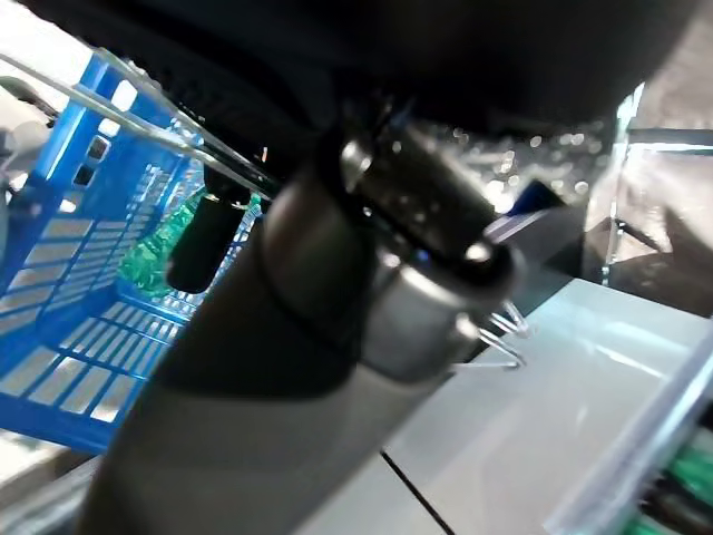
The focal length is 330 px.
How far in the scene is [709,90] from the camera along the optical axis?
709 millimetres

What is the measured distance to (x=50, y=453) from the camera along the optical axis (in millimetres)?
480

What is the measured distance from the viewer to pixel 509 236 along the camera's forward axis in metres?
0.739

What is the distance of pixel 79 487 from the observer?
432 millimetres

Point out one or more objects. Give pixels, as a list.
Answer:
- green bottle (150,251)

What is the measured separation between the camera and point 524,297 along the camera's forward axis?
2.816ft
